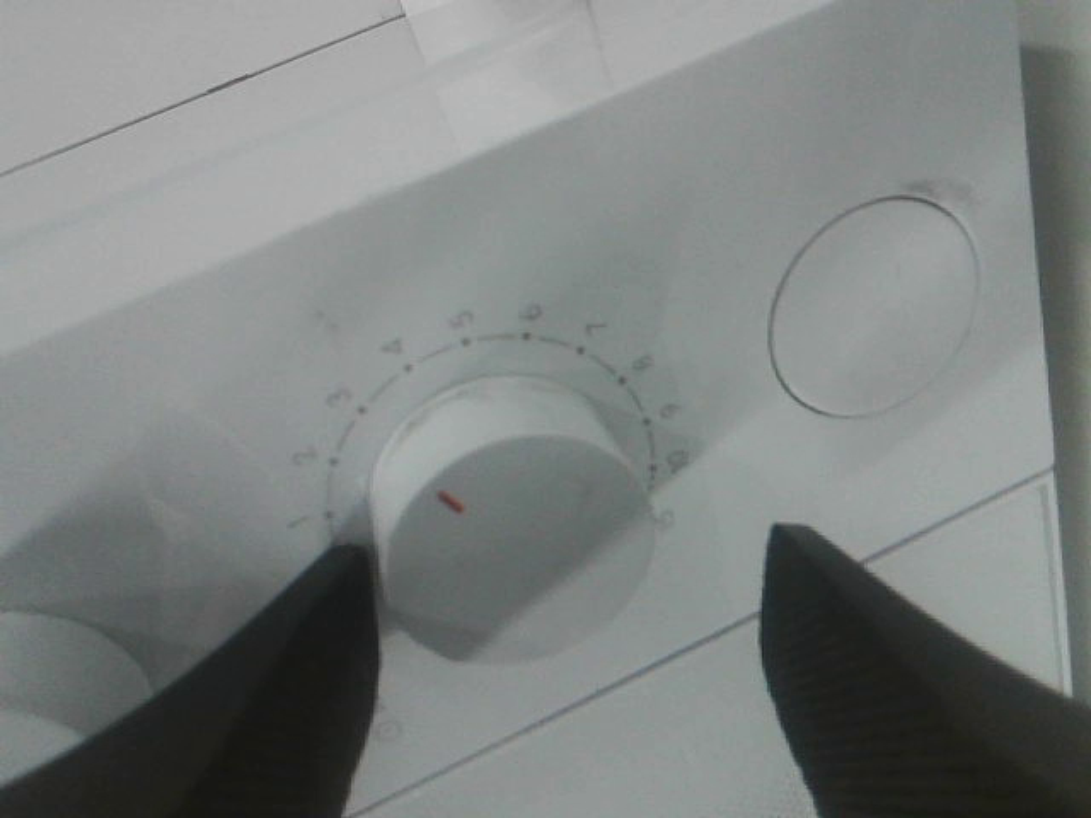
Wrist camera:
[request] In a mirrored copy of this image, which would be further left, the timer knob at (512, 535) or the matt control panel at (716, 220)? Return JSON.
[reply] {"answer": "the matt control panel"}
[request] Cropping away the half of the image without the matt control panel at (716, 220), which half would be kept, right or left? Return JSON.
[reply] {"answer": "right"}
